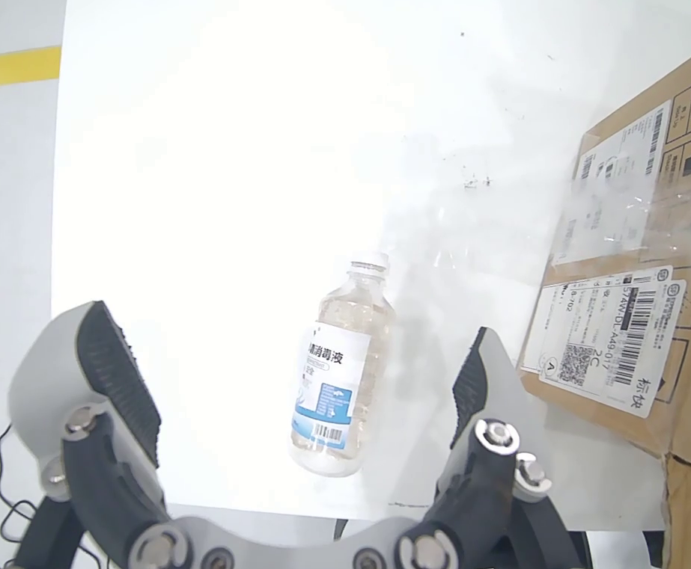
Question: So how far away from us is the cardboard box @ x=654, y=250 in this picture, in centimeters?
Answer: 21.7 cm

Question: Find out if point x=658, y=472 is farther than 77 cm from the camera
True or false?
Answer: false

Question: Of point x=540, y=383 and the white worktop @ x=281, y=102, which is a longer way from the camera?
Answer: the white worktop @ x=281, y=102

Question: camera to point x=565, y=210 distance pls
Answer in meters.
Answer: 0.324 m

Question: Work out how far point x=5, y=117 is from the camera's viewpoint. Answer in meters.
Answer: 0.931 m

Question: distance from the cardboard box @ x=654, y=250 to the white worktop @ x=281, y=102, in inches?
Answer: 12.3 in

